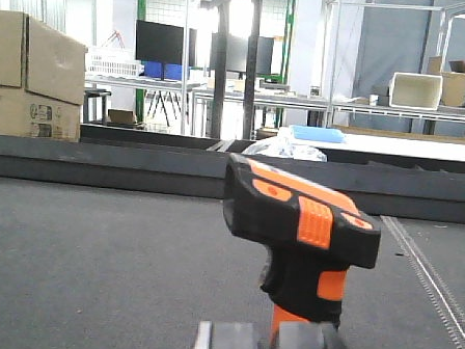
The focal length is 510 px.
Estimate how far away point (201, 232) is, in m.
0.75
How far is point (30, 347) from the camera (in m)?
0.43
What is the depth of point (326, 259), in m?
0.31
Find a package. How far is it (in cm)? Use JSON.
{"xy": [8, 72], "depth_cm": 93.1}
